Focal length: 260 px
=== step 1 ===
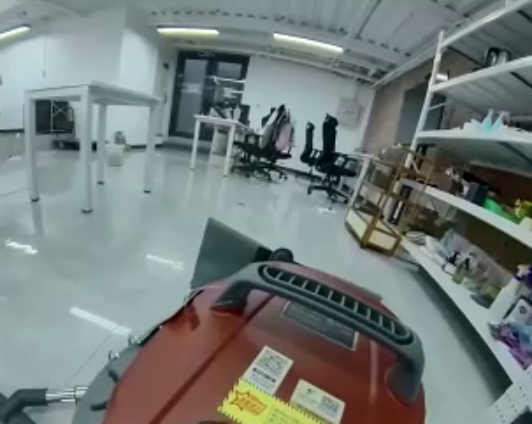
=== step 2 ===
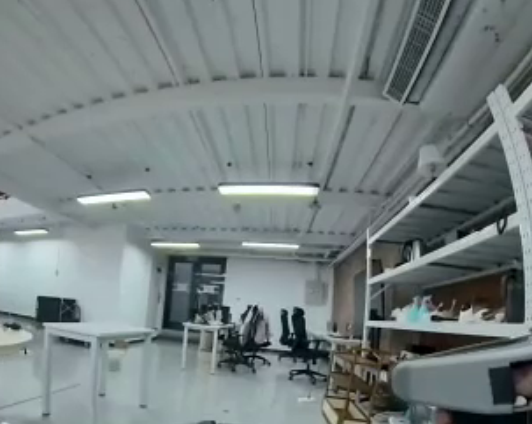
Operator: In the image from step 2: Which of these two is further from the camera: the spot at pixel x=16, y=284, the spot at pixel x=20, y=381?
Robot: The spot at pixel x=16, y=284.
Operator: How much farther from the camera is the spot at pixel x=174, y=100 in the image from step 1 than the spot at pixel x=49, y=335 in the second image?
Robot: 453cm.
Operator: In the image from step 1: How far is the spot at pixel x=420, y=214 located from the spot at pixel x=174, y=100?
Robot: 558cm.
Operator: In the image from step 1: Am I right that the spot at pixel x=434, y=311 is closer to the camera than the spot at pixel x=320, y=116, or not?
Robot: Yes.
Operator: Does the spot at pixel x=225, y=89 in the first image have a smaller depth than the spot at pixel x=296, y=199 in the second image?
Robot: No.
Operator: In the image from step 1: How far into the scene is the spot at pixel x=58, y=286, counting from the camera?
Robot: 71cm.
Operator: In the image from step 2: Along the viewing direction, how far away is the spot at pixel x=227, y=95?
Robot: 224cm.
